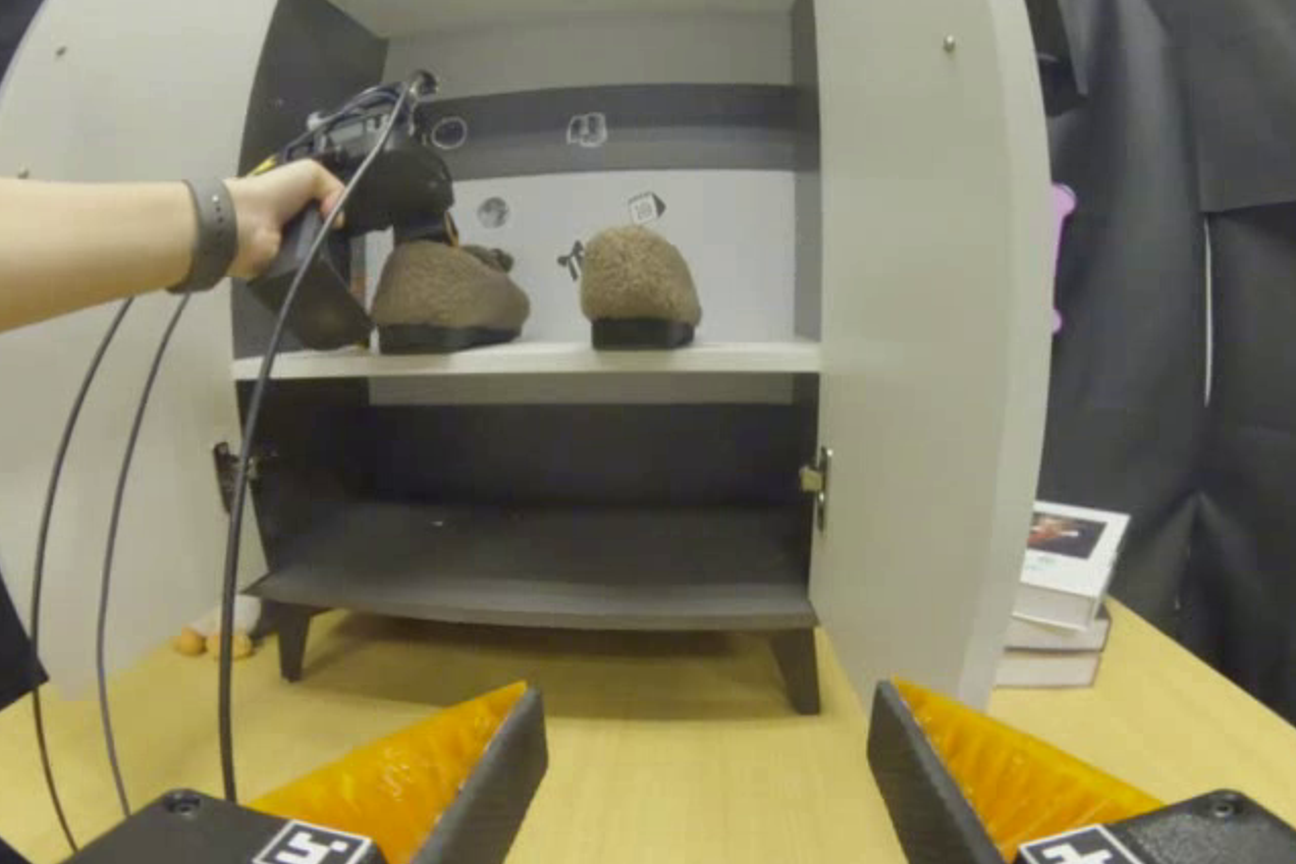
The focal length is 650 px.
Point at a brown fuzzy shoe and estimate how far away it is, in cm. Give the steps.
Pixel: (634, 288)
Opposite edges: (579, 290), (693, 285)
Apparent size = √((693 − 579)² + (290 − 285)²) = 114 px
Real size ≈ 7.2 cm
Distance from the camera = focal length × real size ÷ apparent size = 650 × 7.2 ÷ 114 = 41.1 cm
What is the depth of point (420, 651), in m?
0.568
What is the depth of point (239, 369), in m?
0.429
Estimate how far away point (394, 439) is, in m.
0.707
